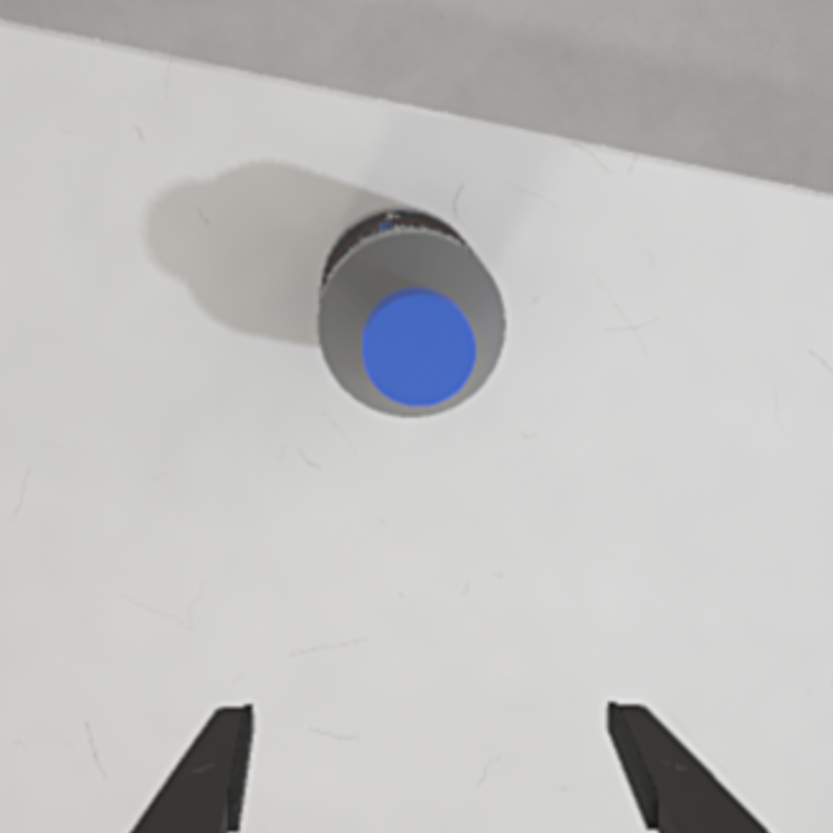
**by how far is the bottle above or below the gripper axis in the wrist cam image
Answer in centimeters.**
2.2 up

**Is point (x=24, y=629) positioned to the left or right of the gripper in this frame?**
left

**What is the Euclidean distance from the gripper fingertips to point (x=345, y=368)? Answer in centimeters. Just the number.**
19.4

**How far is the bottle in front of your fingers, counting only the direction they point? Answer in centimeters. Just the number.**
16.7

**Tool tip moves 36 cm along its heading. Still short of point (x=24, y=629) afterwards? Write 1 for yes and 0 for no.**
0

